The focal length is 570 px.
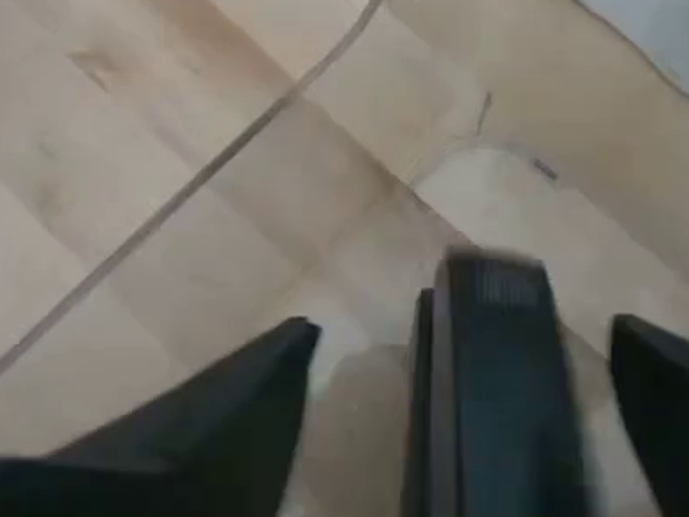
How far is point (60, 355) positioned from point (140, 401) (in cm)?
3.0

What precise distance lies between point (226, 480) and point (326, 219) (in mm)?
132

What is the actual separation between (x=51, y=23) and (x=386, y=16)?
0.122 metres

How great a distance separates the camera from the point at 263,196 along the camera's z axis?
0.653 ft

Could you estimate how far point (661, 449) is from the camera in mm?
84

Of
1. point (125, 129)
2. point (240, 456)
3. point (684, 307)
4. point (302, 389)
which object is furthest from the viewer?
point (125, 129)

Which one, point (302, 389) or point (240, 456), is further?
point (302, 389)

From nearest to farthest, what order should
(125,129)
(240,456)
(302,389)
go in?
(240,456) → (302,389) → (125,129)

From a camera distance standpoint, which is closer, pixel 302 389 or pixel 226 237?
pixel 302 389

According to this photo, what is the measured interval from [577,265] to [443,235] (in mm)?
47

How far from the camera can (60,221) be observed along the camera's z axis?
0.663 ft

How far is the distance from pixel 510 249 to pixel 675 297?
2.30 inches

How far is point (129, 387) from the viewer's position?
0.189 metres

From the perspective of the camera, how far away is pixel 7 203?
0.205 m

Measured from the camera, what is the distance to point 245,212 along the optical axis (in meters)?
0.198

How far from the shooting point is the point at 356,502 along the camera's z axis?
0.579 ft

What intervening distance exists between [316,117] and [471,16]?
2.77 inches

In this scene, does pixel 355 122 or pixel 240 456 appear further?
pixel 355 122

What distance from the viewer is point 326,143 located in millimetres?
202

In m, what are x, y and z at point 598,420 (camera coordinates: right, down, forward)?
(0.081, 0.052, 0.176)

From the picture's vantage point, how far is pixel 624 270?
18.5 cm

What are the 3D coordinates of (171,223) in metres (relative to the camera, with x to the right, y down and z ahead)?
(-0.057, -0.012, 0.199)

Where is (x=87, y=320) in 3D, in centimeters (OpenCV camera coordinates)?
(-8.2, 2.0, 19.4)
